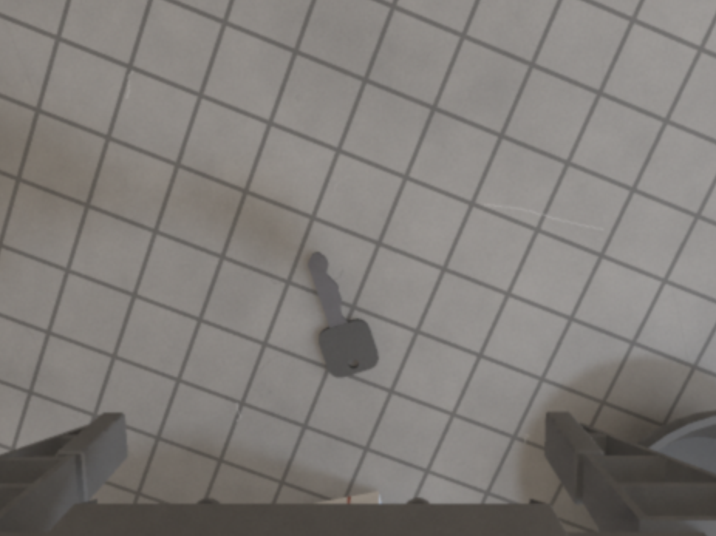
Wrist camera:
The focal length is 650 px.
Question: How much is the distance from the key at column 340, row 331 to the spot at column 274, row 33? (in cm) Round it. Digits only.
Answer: 11

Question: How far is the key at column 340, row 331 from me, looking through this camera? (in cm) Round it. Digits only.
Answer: 25

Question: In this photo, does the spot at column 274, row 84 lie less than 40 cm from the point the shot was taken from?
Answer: yes

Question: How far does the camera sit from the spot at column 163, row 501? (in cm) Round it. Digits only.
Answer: 27

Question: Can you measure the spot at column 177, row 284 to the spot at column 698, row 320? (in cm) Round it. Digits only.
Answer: 20

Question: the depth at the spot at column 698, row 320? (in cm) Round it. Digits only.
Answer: 25

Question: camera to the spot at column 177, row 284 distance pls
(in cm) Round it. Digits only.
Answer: 25

